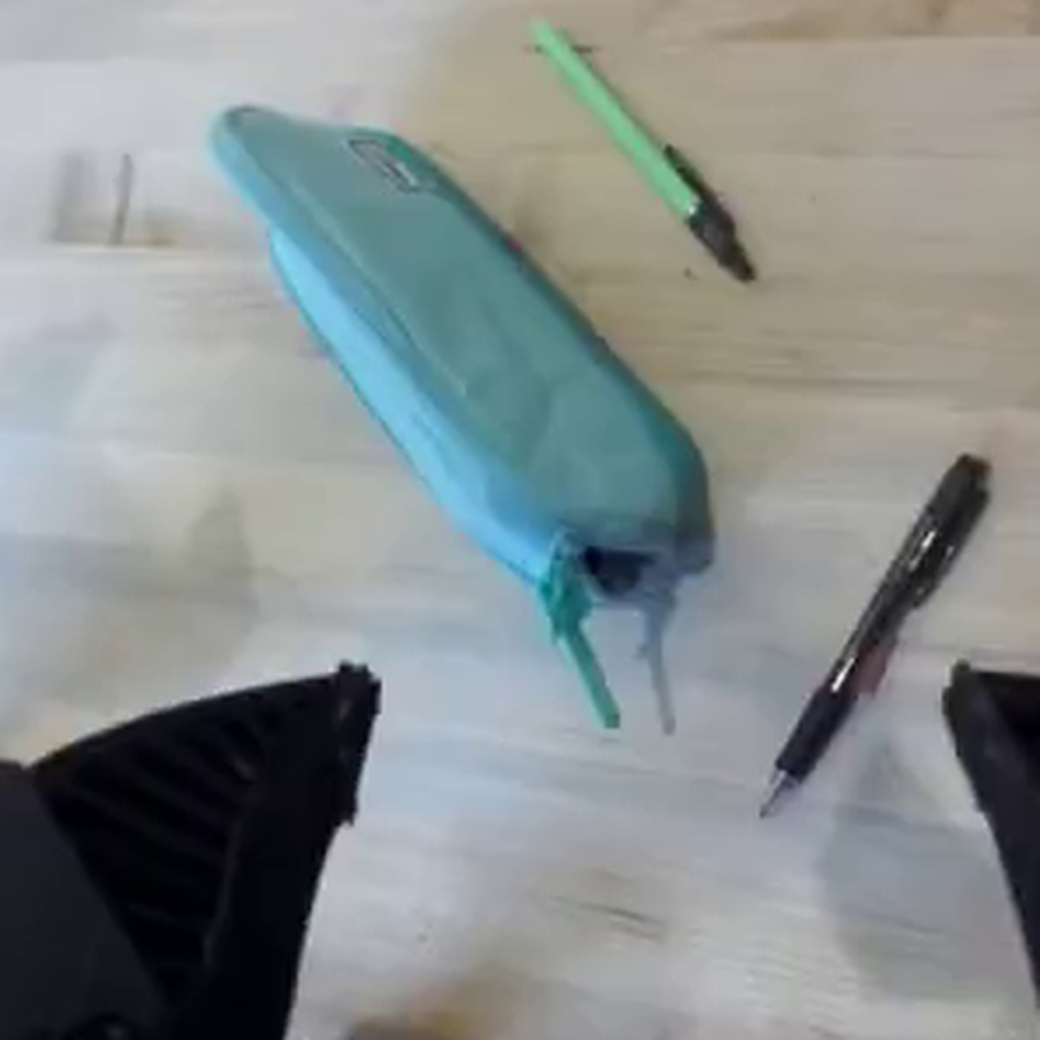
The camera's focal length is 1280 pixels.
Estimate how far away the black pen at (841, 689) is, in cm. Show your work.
Real span ≈ 14.5 cm
Opposite edges: (763, 815), (982, 464)
Span in the image = √((982 - 763)² + (815 - 464)²) = 414 px
Distance = focal length × real span / span in the image = 1280 × 14.5 / 414 = 44.8 cm
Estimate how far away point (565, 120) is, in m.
0.52
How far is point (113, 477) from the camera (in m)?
0.57
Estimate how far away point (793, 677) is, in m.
0.46
